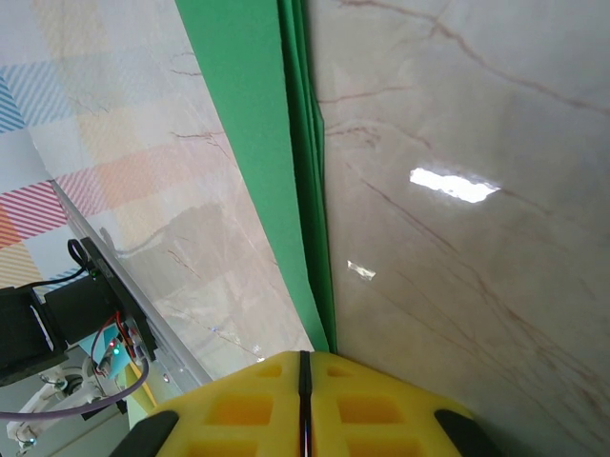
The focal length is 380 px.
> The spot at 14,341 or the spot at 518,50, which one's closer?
The spot at 518,50 is closer to the camera.
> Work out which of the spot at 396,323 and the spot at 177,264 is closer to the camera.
I'd say the spot at 396,323.
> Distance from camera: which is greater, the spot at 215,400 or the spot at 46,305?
Looks like the spot at 46,305.
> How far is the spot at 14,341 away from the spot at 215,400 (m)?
About 0.379 m.
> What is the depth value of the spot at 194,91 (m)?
0.091 m.
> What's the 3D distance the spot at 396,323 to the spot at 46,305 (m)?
Somewhere around 0.423 m.
